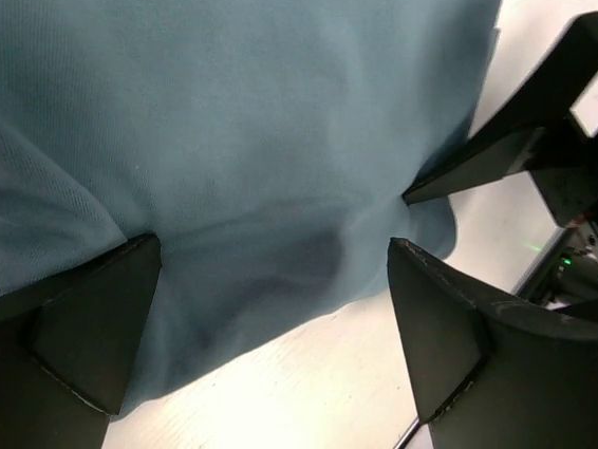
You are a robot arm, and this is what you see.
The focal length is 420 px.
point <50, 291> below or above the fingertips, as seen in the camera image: below
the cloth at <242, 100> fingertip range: 2.1 in
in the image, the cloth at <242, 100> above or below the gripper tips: above
